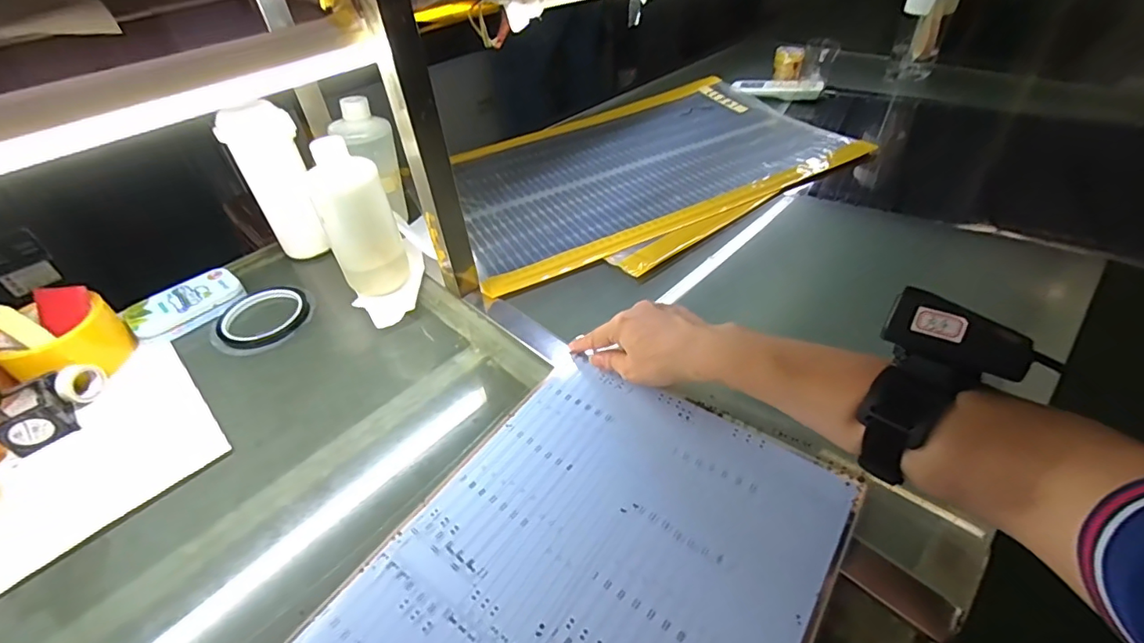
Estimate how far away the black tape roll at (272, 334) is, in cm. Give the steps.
Edge pixels: (220, 340), (306, 296)
True size: about 10.5 cm
Size in the image = sqrt((306 - 220)^2 + (340 - 296)^2) = 97 px
Focal length: about 510 px
Distance from the camera = focal length * true size / size in the image = 510 * 10.5 / 97 = 55.2 cm
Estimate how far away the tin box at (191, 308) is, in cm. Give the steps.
Edge pixels: (133, 333), (238, 278)
True size: about 13.1 cm
Size in the image = sqrt((238 - 133)^2 + (333 - 278)^2) = 119 px
Distance from the camera = focal length * true size / size in the image = 510 * 13.1 / 119 = 56.1 cm
